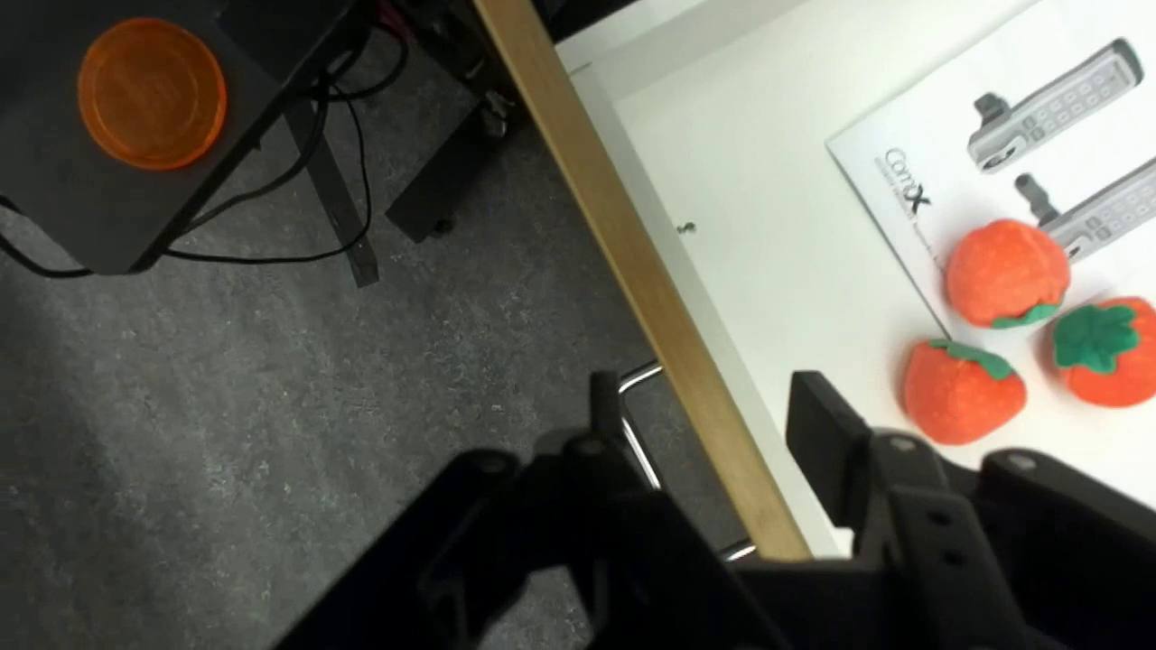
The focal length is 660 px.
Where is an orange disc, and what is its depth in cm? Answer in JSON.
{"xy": [153, 95], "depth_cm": 29.4}
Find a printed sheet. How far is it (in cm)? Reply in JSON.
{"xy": [912, 153], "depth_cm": 34.0}
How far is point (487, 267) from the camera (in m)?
1.08
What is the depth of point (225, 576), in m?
1.15
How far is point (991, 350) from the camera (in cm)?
34.9
